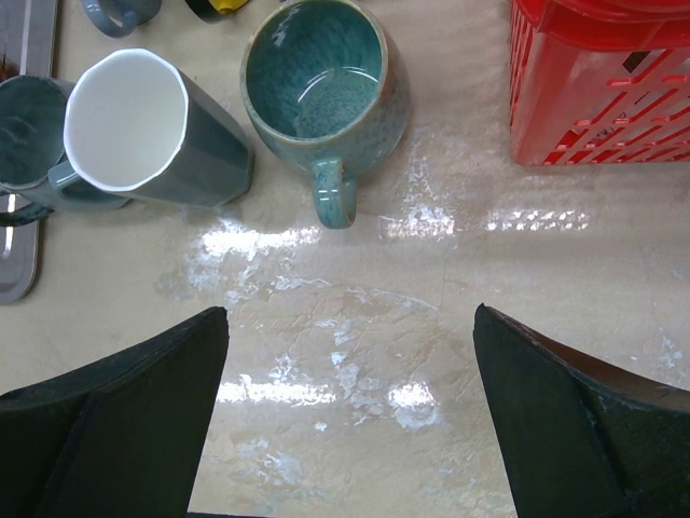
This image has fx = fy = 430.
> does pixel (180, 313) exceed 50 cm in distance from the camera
nope
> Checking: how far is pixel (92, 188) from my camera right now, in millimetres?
277 mm
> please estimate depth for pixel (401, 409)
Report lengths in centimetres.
31.1 cm
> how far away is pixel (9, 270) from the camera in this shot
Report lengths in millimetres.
389 mm
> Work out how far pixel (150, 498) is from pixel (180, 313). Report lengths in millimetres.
277 mm
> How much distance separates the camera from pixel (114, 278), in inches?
14.4 in
